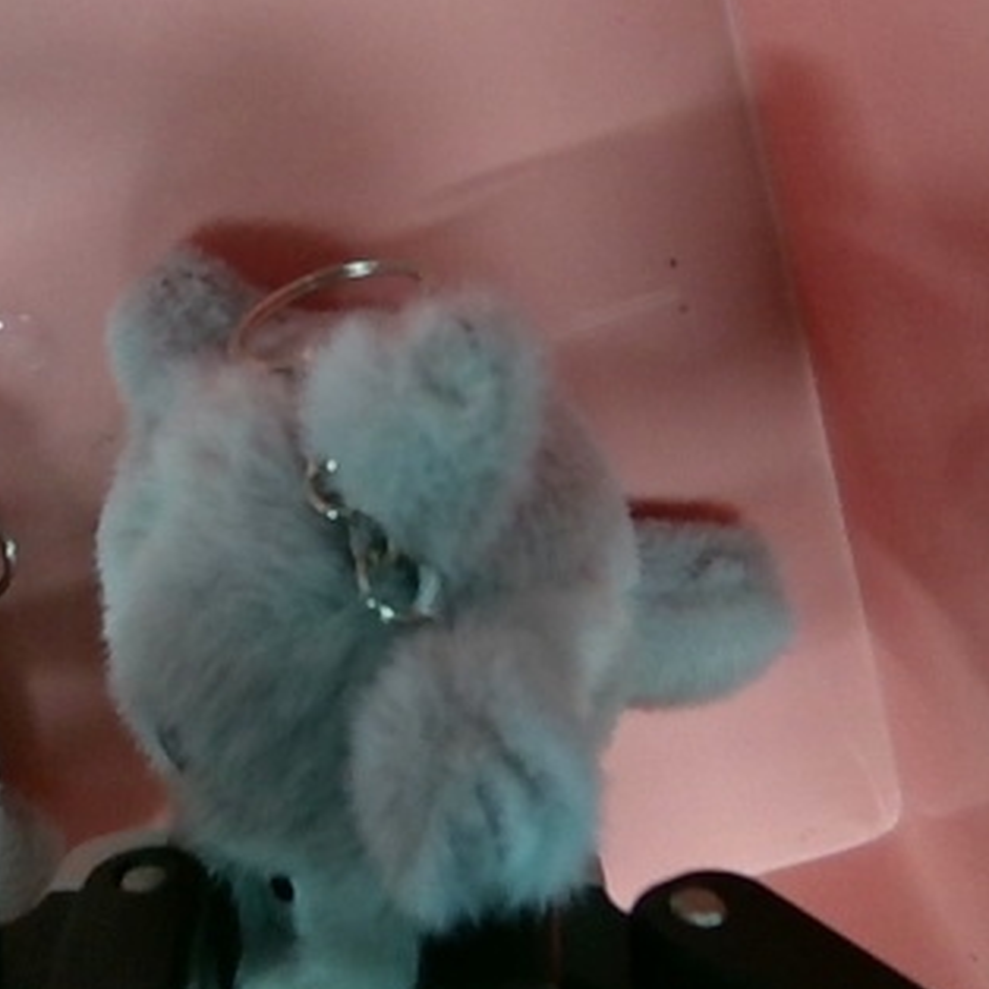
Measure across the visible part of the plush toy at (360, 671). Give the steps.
Physical size: about 6.2 cm
Opposite edges: (124, 450), (582, 878)
Size in the image = sqrt((582 - 124)^2 + (878 - 450)^2) = 627 px
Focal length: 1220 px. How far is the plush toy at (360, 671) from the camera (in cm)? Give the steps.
Distance from the camera = focal length * physical size / size in the image = 1220 * 6.2 / 627 = 12.1 cm
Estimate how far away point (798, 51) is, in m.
0.144
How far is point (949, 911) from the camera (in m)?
0.212
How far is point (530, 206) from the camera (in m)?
0.173
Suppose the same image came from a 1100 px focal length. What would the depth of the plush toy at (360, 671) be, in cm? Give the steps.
Distance from the camera = focal length * physical size / size in the image = 1100 * 6.2 / 627 = 10.9 cm
